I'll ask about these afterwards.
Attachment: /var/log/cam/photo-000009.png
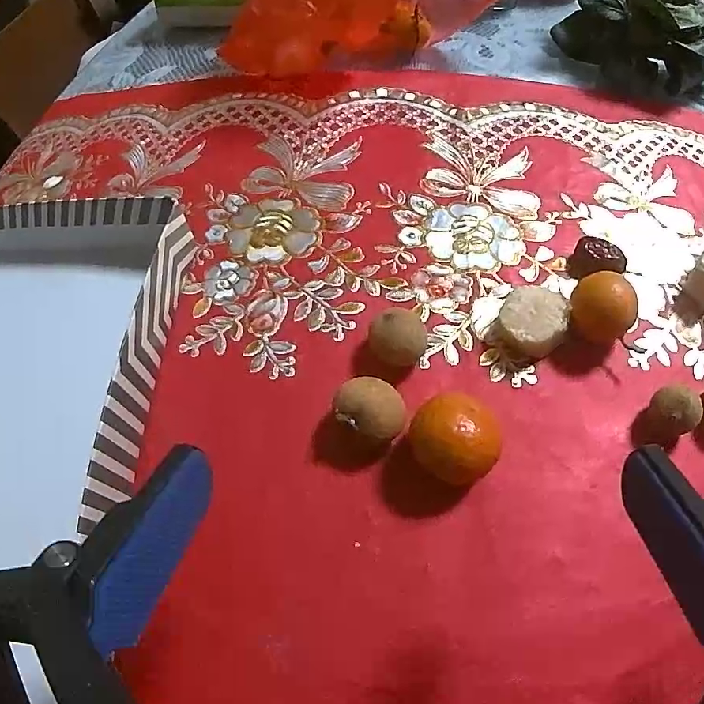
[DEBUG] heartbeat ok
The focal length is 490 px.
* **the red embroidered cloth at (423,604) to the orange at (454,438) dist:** 67 mm
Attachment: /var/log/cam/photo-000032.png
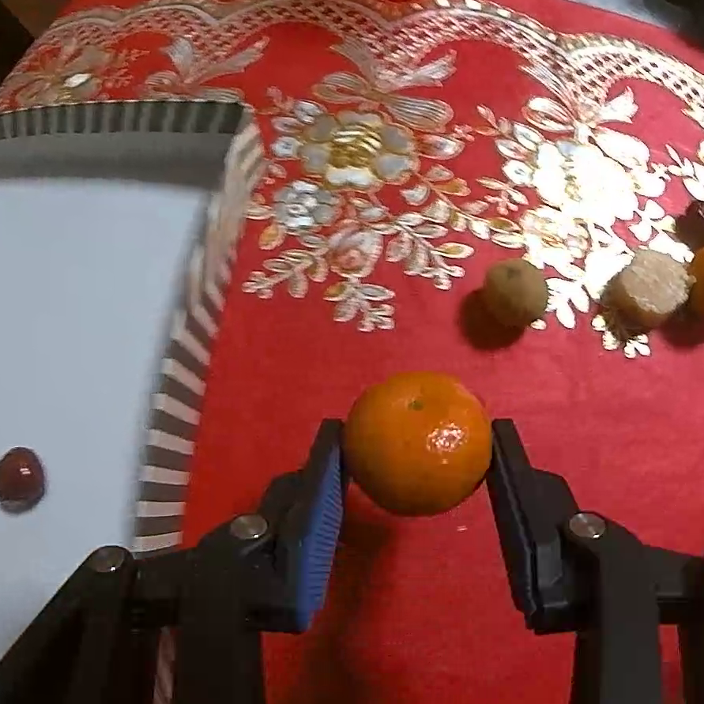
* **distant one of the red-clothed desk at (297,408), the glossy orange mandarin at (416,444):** the red-clothed desk
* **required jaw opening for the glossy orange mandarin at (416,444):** 33 mm
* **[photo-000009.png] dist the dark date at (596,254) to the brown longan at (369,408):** 140 mm
